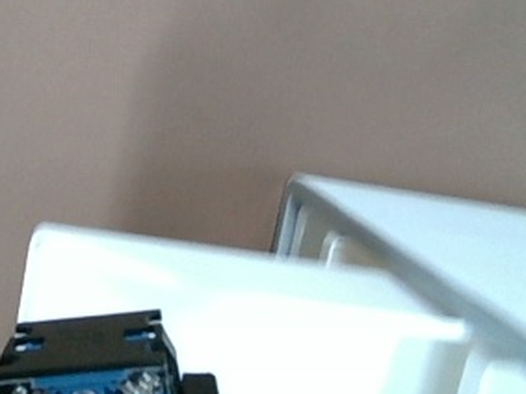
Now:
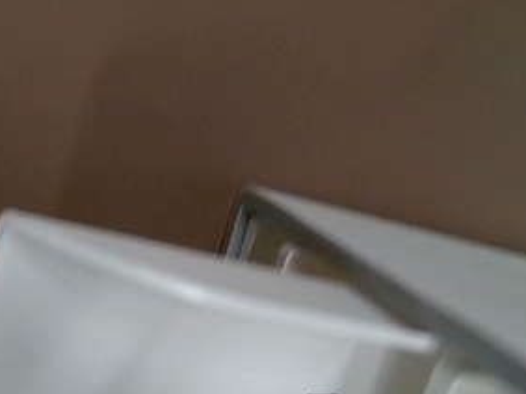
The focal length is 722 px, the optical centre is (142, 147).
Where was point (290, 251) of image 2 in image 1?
[334, 242]
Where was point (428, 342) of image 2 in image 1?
[462, 330]
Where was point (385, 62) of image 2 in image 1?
[428, 35]
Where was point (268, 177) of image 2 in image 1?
[320, 161]
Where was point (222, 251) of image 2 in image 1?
[274, 241]
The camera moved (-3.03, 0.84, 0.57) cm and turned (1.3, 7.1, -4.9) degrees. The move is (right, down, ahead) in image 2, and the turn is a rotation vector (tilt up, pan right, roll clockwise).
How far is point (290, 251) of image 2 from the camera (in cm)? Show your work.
In image 1: (334, 242)
Lens distortion: small
With the camera's turn undone = (334, 242) rotated by (-1.3, -7.1, 4.9) degrees = (232, 268)
Parallax in x = 232 - 290 = -58 px
Pixels from centre = 232 - 142 = 90 px
Depth = (focal length · move right - pixels from centre · move ahead) / parallax = (722 · (-3.03) - 90 · 0.57) / (-58) = (-2187.66 - 51.3) / (-58) = -2238.96 / (-58) = 38.6 cm
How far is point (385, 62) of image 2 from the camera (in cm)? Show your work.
In image 1: (428, 35)
Lens distortion: small
With the camera's turn undone = (428, 35) rotated by (-1.3, -7.1, 4.9) degrees = (336, 76)
Parallax in x = 336 - 385 = -49 px
Pixels from centre = 336 - 142 = 194 px
Depth = (focal length · move right - pixels from centre · move ahead) / parallax = (722 · (-3.03) - 194 · 0.57) / (-49) = (-2187.66 - 110.58) / (-49) = -2298.24 / (-49) = 46.9 cm
